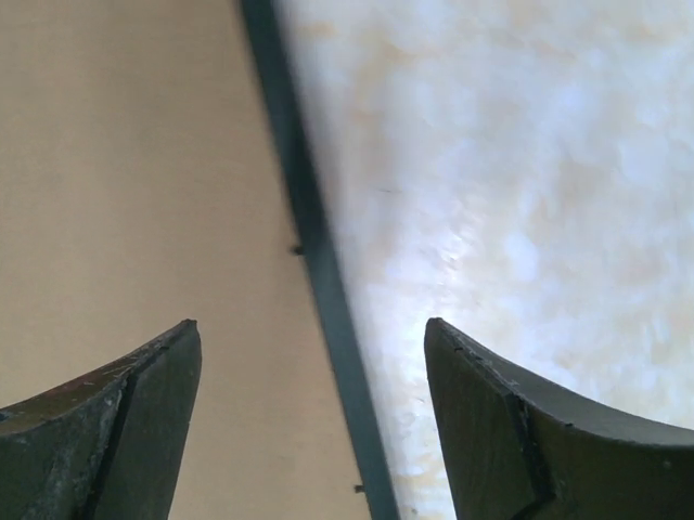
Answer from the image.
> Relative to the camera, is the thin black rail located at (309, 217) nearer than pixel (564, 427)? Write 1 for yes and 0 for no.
0
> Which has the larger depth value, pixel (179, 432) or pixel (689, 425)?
That's pixel (689, 425).
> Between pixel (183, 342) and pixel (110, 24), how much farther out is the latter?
Around 8.2 centimeters deeper.
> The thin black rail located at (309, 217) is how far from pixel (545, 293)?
Best guess: 12.4 centimeters.
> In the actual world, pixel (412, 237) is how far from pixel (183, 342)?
Straight line: 13.6 centimeters.
